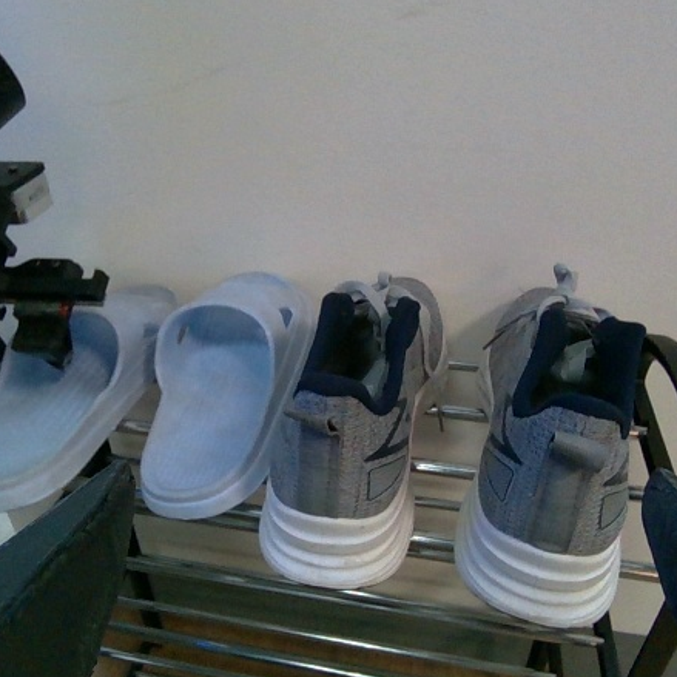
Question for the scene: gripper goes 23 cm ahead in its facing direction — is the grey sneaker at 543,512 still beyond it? No
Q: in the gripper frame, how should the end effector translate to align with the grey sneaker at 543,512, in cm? Right 8.1 cm, then down 12.9 cm
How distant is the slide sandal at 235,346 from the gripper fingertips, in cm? 36.5 cm
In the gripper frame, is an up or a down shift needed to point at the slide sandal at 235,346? Down
